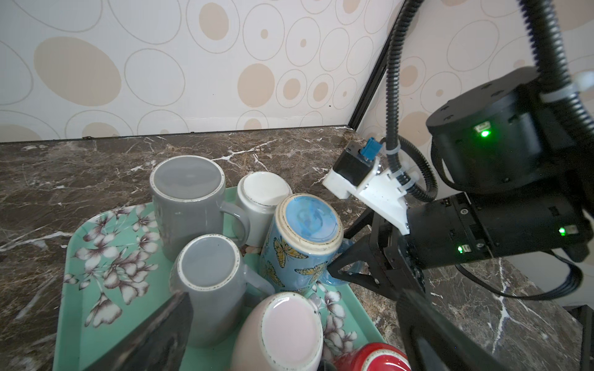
<question>Do you agree or disagree: the gripper isn't to the left of the white mug @ (263, 188) in the wrist camera image.</question>
<answer>agree</answer>
<question>Of the two upright gridlines in a rule-of-thirds overlay, which one, left or right, is closer to the tall grey mug @ (186, 178)?</question>
<answer>left</answer>
